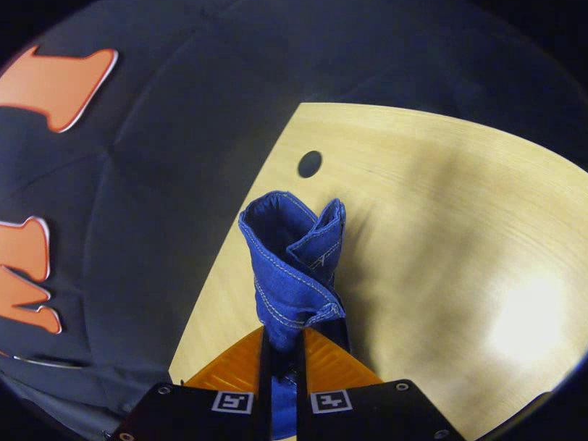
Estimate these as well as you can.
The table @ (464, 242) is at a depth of 179mm.
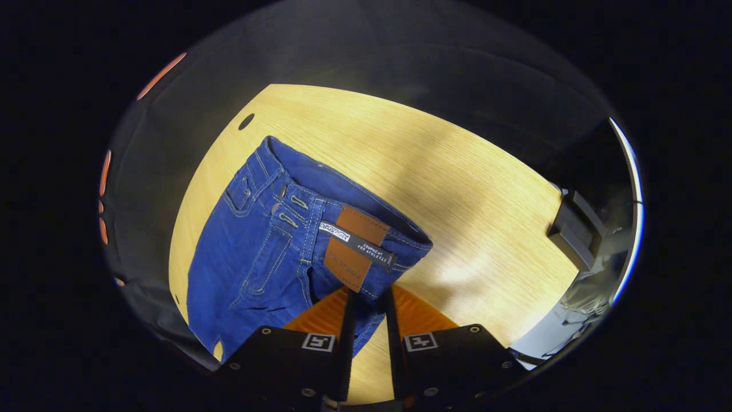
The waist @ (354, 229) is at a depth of 125mm.
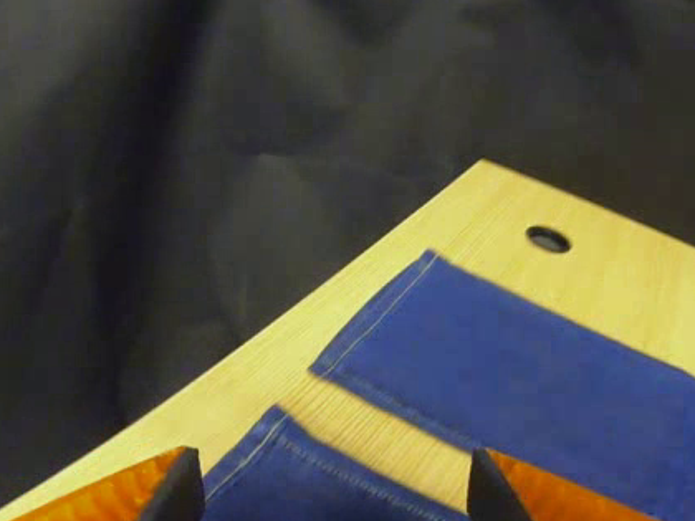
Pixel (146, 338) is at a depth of 1001mm.
